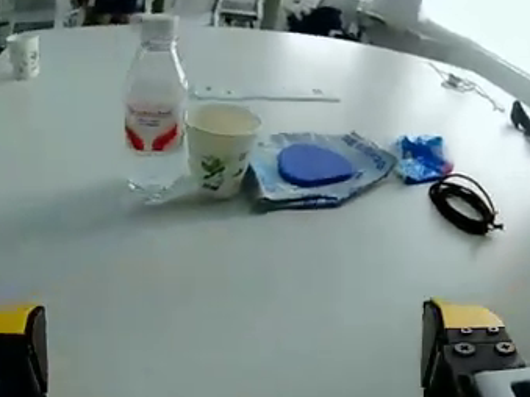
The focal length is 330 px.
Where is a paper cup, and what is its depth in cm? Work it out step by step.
Position in the image: (218, 174)
Edges: (223, 105), (223, 197)
Size in the image = 197 - 105 = 92 px
Actual size ~ 9.6 cm
Depth = focal length * actual size / size in the image = 330 * 9.6 / 92 = 34.4 cm
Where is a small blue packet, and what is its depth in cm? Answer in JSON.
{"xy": [422, 161], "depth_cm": 45.5}
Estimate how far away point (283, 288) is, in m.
0.262
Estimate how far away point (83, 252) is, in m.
0.264
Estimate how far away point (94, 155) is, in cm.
38.0
